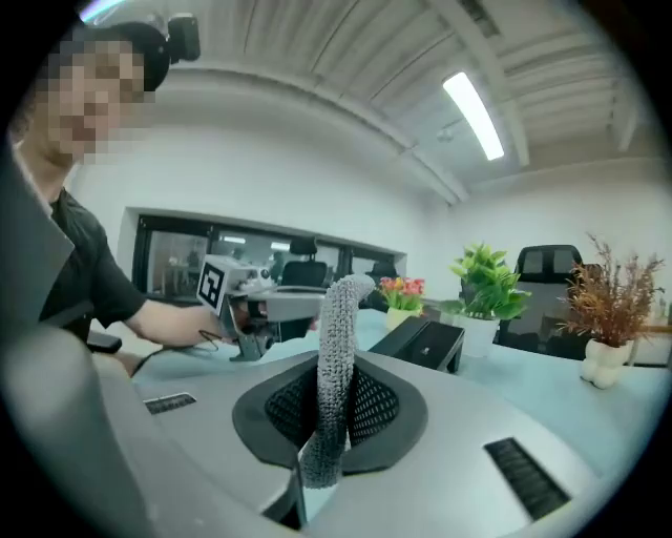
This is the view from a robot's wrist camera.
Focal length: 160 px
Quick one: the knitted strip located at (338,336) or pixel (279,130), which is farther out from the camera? Pixel (279,130).
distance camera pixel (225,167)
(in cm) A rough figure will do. It's roughly 134 cm from the lens.
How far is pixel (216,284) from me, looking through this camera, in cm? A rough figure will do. Its depth is about 18 cm.
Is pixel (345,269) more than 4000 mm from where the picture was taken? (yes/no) no
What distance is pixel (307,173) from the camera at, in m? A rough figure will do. 1.79 m or so.
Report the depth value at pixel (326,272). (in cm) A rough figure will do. Looks like 113 cm.
